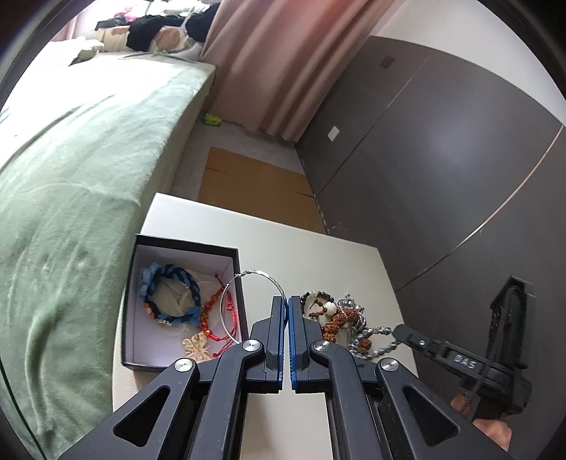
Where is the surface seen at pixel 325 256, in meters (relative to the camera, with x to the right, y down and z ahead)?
(0.066, 0.017, 0.352)

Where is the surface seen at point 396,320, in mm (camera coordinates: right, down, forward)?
(200, 134, 339)

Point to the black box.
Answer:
(184, 246)

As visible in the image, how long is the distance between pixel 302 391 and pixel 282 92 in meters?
1.562

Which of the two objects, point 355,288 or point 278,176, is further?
point 278,176

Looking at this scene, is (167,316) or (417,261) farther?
(417,261)

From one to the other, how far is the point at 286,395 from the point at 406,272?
2.167 feet

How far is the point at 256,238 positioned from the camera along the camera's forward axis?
30.5 cm

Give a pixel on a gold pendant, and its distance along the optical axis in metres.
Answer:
[195, 345], 0.179 metres

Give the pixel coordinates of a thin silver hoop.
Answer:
(226, 297)

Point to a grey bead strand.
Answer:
(379,331)

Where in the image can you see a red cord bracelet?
(219,318)

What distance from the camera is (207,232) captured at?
27.0 cm

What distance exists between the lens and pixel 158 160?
0.327 meters

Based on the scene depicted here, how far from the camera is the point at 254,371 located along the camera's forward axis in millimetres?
69

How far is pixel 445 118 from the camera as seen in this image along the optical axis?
21.84 inches

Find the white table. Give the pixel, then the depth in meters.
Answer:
[318,255], 0.345 meters

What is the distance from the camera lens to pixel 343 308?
288mm

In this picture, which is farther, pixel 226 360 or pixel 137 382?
pixel 137 382

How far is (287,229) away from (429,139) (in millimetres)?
729

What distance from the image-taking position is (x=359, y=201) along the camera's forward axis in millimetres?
952

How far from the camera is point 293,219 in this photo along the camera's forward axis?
1.076m

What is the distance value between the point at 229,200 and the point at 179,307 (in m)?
0.821
